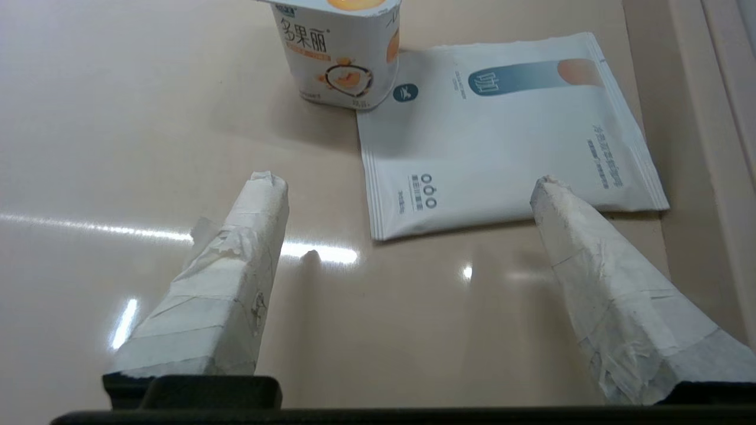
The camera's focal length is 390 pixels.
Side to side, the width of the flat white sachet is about 12 cm.
